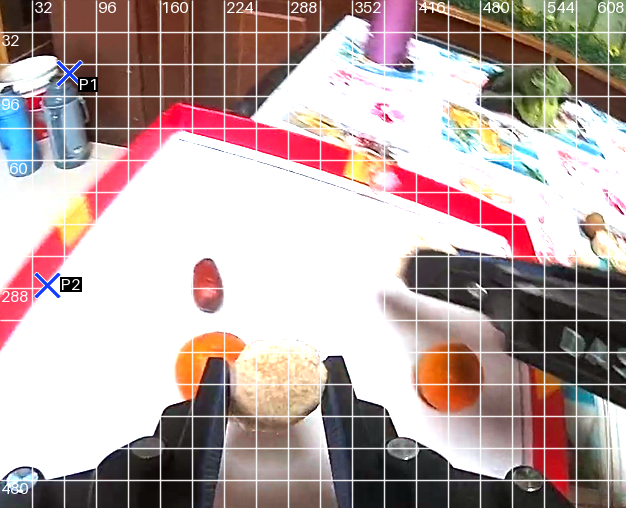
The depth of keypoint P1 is 52 inches.
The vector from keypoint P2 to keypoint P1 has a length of 62 inches.
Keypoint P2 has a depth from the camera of 7 inches.
